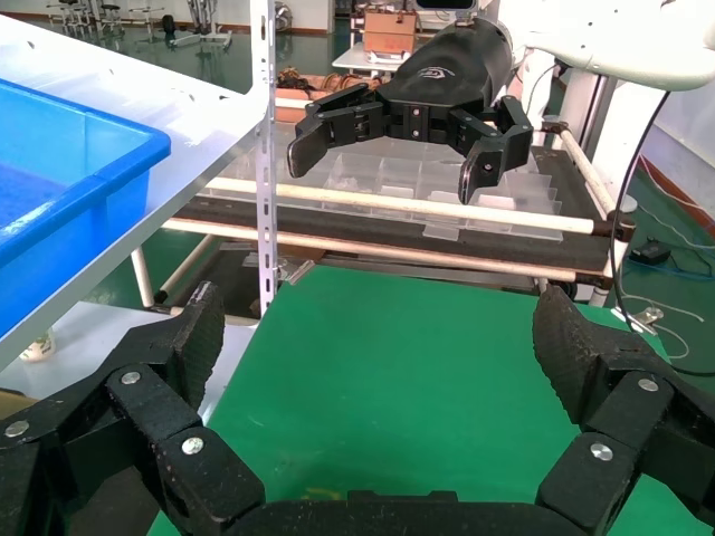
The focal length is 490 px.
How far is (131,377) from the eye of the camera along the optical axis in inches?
4.23

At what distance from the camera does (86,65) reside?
1.996 feet

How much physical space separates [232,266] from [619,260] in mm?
1176

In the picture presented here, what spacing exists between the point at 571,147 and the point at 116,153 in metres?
1.238

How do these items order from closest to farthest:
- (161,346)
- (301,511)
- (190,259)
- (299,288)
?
(301,511), (161,346), (299,288), (190,259)

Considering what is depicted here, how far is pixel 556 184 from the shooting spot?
3.905 feet

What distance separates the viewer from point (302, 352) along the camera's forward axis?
682mm

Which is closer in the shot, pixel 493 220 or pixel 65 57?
pixel 65 57

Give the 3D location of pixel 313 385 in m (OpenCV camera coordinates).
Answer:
(-0.057, 0.153, 0.630)

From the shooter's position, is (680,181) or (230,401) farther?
(680,181)

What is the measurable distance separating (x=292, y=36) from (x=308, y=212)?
16.525 feet

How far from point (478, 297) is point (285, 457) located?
438 millimetres

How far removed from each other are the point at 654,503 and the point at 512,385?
7.95 inches

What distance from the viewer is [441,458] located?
55.2cm

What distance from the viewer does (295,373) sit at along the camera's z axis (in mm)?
645

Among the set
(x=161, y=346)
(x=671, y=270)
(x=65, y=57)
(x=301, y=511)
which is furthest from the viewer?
(x=671, y=270)

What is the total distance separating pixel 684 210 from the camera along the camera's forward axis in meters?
3.099

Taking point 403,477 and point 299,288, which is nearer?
point 403,477

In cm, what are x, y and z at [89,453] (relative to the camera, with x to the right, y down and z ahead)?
(-5.5, 3.8, 9.8)

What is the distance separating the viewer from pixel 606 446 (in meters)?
0.087

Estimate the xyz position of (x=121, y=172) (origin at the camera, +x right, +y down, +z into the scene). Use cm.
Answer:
(-15.5, -6.3, 31.8)

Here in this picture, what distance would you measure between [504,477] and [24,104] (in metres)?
0.577

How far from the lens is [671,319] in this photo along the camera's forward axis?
217.1 cm
